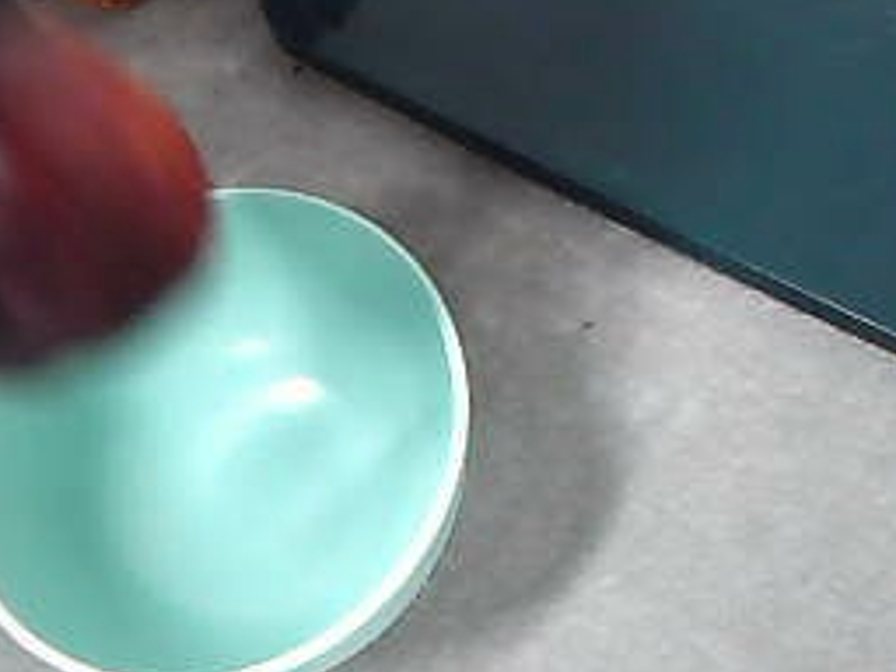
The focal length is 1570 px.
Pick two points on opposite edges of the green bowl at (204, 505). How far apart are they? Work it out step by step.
True span ≈ 12.0 cm
Edge pixels: (8, 632), (442, 307)
Span in pixels = sqrt((442 - 8)^2 + (632 - 307)^2) = 542 px
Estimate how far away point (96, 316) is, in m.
0.24
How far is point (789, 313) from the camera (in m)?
0.38
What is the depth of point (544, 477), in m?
0.38
